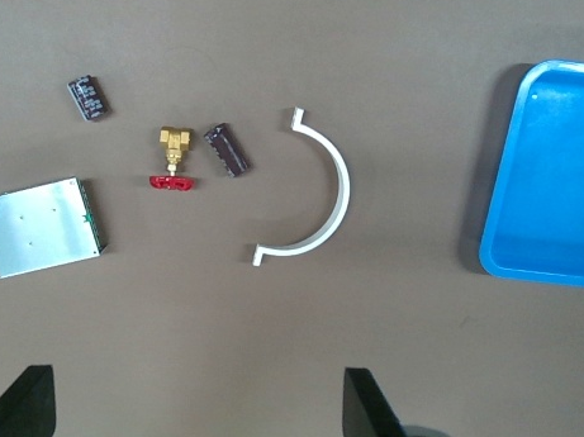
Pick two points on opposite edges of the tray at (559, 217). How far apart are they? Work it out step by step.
Real size ≈ 26.6 cm
Edges: (553, 283), (577, 62)
Size in pixels = √((577 − 553)² + (283 − 62)²) = 222 px
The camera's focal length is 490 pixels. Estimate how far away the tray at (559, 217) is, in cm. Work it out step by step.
Depth = focal length × real size ÷ size in pixels = 490 × 26.6 ÷ 222 = 58.7 cm
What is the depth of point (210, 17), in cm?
56.5
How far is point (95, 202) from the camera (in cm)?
61.5
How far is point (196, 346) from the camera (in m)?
0.662
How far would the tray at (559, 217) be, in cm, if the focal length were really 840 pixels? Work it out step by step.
Depth = focal length × real size ÷ size in pixels = 840 × 26.6 ÷ 222 = 100.6 cm
